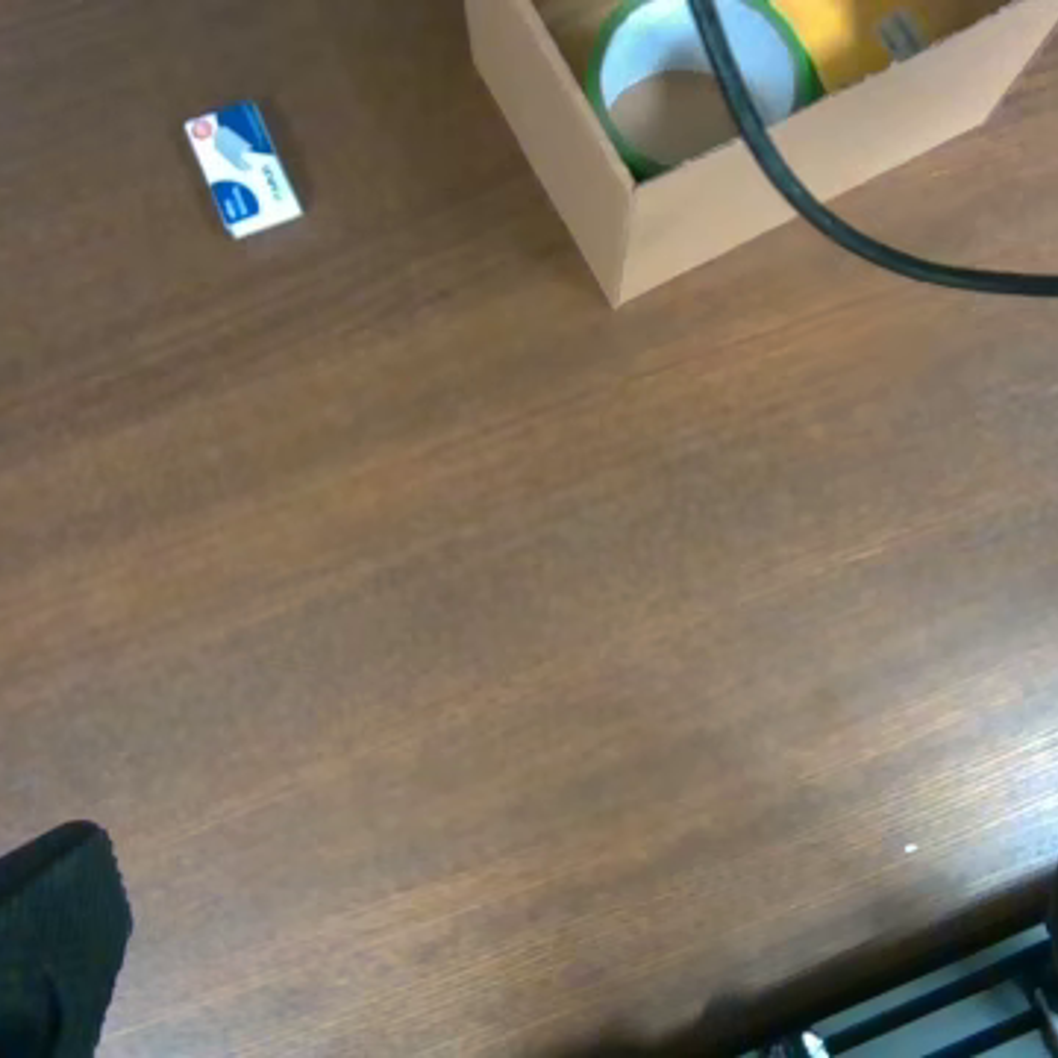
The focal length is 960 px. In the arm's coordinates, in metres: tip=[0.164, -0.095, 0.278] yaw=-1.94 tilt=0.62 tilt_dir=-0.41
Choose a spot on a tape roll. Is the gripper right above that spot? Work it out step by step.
Tape roll: pixel (642, 60)
Where the gripper would land: (577, 733)
Offset right in the image ≈ 0.023 m
Offset up in the image ≈ 0.283 m
Image right, in the arm's axes = (cos(yaw), sin(yaw)) = (cos(-1.94), sin(-1.94)) = (-0.361, -0.933)
Image up, in the arm's axes = (-sin(yaw), cos(yaw)) = (0.933, -0.361)
Move = offset right · image right + offset up · image up = 0.023 · (-0.361, -0.933) + 0.283 · (0.933, -0.361) = (0.256, -0.124) m
Goal = tip + move = (0.164, -0.095) + (0.256, -0.124) = (0.420, -0.219) m
Distance to move = √(0.256² + (-0.124)²) = 0.284 m
Lined up (within 0.02 m)? 0.284 ≥ 0.02, so no
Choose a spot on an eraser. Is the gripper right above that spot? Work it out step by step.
Eraser: pixel (257, 204)
Where the gripper would land: (577, 733)
Offset right in the image ≈ -0.136 m
Offset up in the image ≈ 0.215 m
Image right, in the arm's axes = (cos(yaw), sin(yaw)) = (cos(-1.94), sin(-1.94)) = (-0.361, -0.933)
Image up, in the arm's axes = (-sin(yaw), cos(yaw)) = (0.933, -0.361)
Move = offset right · image right + offset up · image up = -0.136 · (-0.361, -0.933) + 0.215 · (0.933, -0.361) = (0.250, 0.049) m
Goal = tip + move = (0.164, -0.095) + (0.250, 0.049) = (0.414, -0.046) m
Distance to move = √(0.250² + 0.049²) = 0.255 m
Lined up (within 0.02 m)? 0.255 ≥ 0.02, so no
